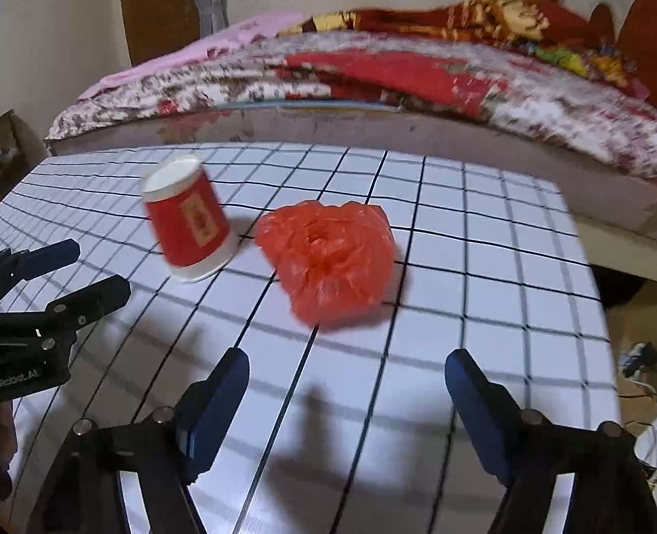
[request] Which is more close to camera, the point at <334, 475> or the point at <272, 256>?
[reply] point at <334, 475>
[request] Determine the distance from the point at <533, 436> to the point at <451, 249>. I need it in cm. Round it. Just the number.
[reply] 18
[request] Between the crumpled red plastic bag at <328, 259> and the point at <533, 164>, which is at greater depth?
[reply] point at <533, 164>
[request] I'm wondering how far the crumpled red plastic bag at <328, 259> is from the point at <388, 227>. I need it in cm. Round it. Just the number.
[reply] 4
